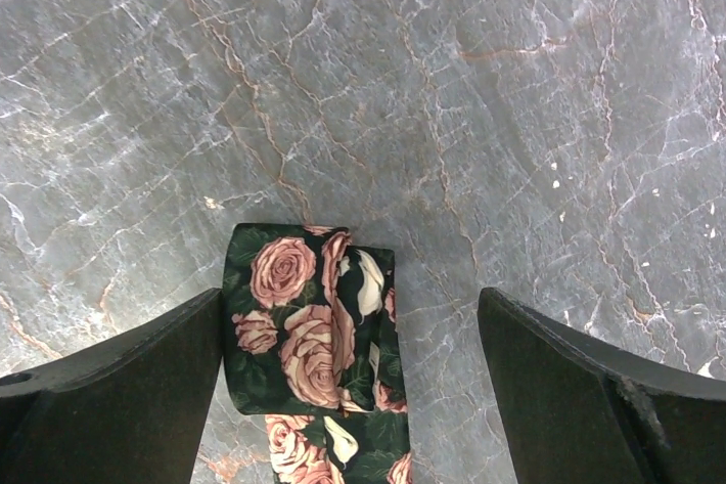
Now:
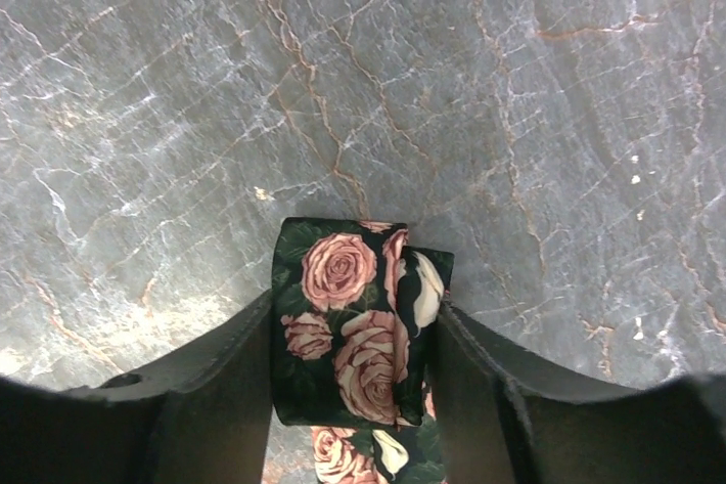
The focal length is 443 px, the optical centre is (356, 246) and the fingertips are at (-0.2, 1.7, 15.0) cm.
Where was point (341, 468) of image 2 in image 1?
[294, 458]
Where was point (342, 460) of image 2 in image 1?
[295, 451]
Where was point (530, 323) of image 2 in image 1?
[466, 318]
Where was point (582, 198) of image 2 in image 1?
[508, 201]
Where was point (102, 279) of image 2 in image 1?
[61, 286]
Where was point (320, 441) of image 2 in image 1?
[274, 434]
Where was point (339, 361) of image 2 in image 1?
[284, 353]
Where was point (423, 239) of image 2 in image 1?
[364, 241]
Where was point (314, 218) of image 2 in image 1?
[262, 224]
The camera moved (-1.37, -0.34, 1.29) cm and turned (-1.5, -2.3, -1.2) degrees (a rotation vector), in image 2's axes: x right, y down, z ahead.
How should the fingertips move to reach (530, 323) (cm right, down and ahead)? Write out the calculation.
Match in image 1: (466, 318)
Lens distortion: small
Without the rotation = (466, 318) rotated by (1.5, 2.3, 1.2) degrees = (483, 309)
Disparity in x = 483 - 530 = -47 px
Pixels from centre = 483 - 356 = 127 px
Depth = (focal length * move right - pixels from centre * move ahead) / disparity = (443 * (-1.37) - 127 * 1.29) / (-47) = (-606.91 - 163.83) / (-47) = -770.74 / (-47) = 16.4 cm
Right of the camera = (x - centre x) * depth / focal length = (530 - 356) * 16.4 / 443 = 6.4 cm
Down from the camera = (y - centre y) * depth / focal length = (323 - 246) * 16.4 / 443 = 2.9 cm
Offset = (right, down, depth) - fingertips = (6.4, 2.9, 16.4) - (-0.2, 1.7, 15.0) = (6.6, 1.2, 1.4) cm
If I closed now, would that point be between the fingertips? no
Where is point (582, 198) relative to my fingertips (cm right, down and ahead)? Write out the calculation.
Match in image 1: (508, 201)
Lens distortion: small
Without the rotation = (508, 201) rotated by (1.5, 2.3, 1.2) degrees = (530, 192)
Disparity in x = 530 - 582 = -52 px
Pixels from centre = 530 - 356 = 174 px
Depth = (focal length * move right - pixels from centre * move ahead) / disparity = (443 * (-1.37) - 174 * 1.29) / (-52) = (-606.91 - 224.46) / (-52) = -831.37 / (-52) = 16.0 cm
Right of the camera = (x - centre x) * depth / focal length = (582 - 356) * 16.0 / 443 = 8.2 cm
Down from the camera = (y - centre y) * depth / focal length = (198 - 246) * 16.0 / 443 = -1.7 cm
Offset = (right, down, depth) - fingertips = (8.2, -1.7, 16.0) - (-0.2, 1.7, 15.0) = (8.4, -3.4, 1.0) cm
If I closed now, would that point be between the fingertips? no
